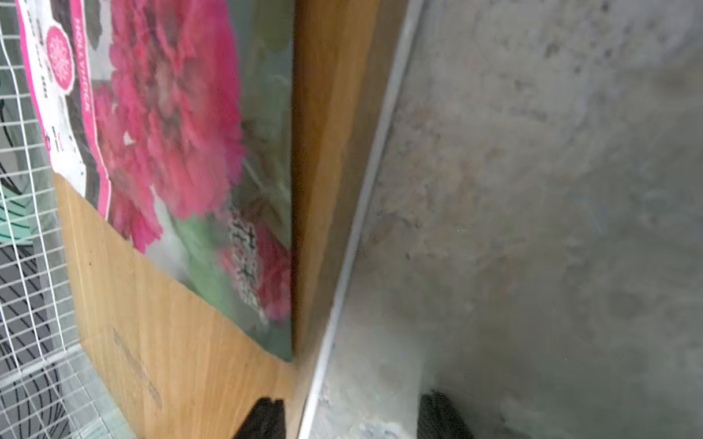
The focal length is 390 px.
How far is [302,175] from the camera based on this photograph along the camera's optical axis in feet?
0.28

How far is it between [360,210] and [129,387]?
0.20m

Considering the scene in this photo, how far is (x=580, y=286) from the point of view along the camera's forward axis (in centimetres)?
7.0

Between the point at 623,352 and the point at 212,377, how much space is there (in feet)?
0.41

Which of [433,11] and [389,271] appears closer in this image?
[433,11]

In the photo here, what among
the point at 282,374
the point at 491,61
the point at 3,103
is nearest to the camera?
the point at 491,61

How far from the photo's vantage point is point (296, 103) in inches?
3.06

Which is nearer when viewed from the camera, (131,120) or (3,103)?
(131,120)

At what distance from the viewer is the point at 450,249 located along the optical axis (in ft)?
0.27

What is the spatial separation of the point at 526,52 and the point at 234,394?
0.13 metres

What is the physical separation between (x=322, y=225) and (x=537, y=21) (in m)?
0.05

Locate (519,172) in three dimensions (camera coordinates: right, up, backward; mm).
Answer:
(30, 8, -71)

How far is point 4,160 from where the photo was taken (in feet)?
1.07

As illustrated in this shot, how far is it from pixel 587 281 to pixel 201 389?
138 millimetres

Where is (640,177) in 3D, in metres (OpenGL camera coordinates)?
(0.045, 0.006, -0.061)

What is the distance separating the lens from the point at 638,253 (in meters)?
0.06

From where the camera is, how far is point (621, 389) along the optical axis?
0.233 feet

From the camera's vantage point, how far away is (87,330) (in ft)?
0.82

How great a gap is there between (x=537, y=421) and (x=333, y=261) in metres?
0.05

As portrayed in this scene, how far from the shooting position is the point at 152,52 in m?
0.10

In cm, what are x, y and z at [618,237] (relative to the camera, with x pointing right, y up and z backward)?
(4.3, -0.3, -6.5)

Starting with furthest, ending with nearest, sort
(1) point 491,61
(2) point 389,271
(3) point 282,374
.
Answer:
(3) point 282,374 > (2) point 389,271 > (1) point 491,61

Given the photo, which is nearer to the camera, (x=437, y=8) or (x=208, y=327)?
(x=437, y=8)
